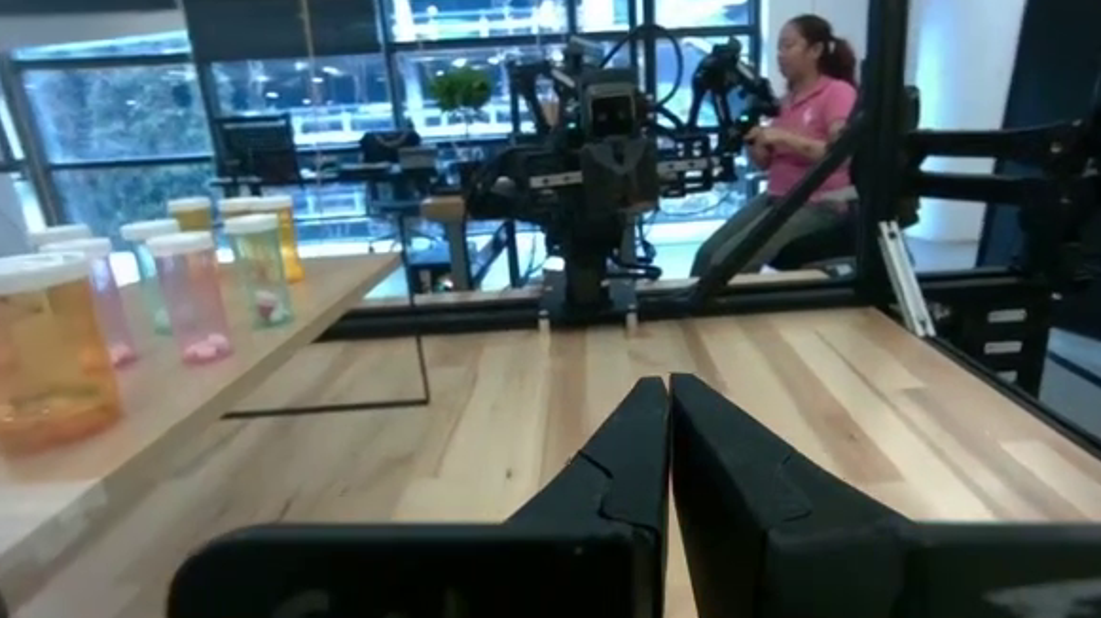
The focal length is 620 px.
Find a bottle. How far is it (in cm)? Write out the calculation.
Location: (186, 254)
Opposite edges: (178, 234), (204, 362)
Apparent size = √((204 − 178)² + (362 − 234)²) = 131 px
True size ≈ 6.2 cm
Distance = focal length × true size / apparent size = 620 × 6.2 / 131 = 29.3 cm
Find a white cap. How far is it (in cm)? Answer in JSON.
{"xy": [25, 272], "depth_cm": 20.7}
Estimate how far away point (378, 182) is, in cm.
427.1
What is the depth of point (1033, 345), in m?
0.788
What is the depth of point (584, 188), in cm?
59.3
